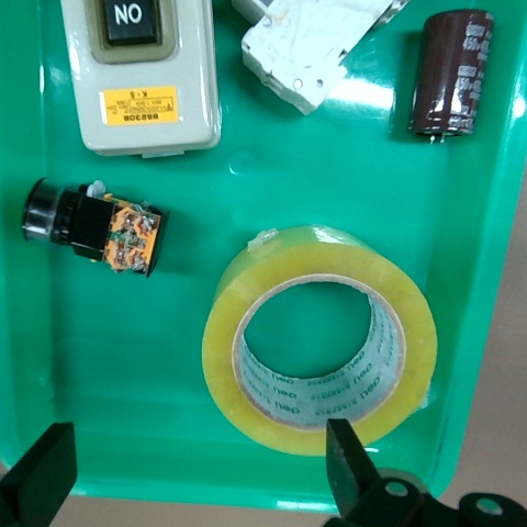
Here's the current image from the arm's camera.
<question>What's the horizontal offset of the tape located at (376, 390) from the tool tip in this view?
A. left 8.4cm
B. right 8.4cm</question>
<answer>B</answer>
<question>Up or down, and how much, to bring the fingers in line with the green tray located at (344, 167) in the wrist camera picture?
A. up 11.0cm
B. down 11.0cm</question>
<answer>A</answer>
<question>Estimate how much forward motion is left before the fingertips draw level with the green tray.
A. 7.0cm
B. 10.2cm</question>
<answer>A</answer>
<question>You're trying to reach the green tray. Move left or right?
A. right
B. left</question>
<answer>A</answer>
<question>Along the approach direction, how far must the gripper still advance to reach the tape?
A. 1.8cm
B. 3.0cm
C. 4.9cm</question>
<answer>C</answer>
